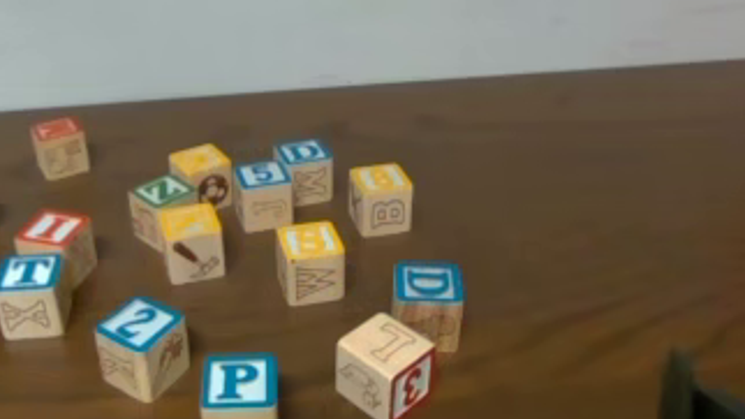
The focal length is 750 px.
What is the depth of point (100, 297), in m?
0.397
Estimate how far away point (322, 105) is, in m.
0.597
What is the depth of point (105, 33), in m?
0.589
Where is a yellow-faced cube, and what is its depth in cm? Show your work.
Pixel: (311, 244)
Opposite edges: (311, 223), (311, 302)
Size in pixels = 302 - 223 = 79 px
Actual size ≈ 4.0 cm
Depth = focal length · actual size / size in pixels = 750 · 4.0 / 79 = 38.0 cm
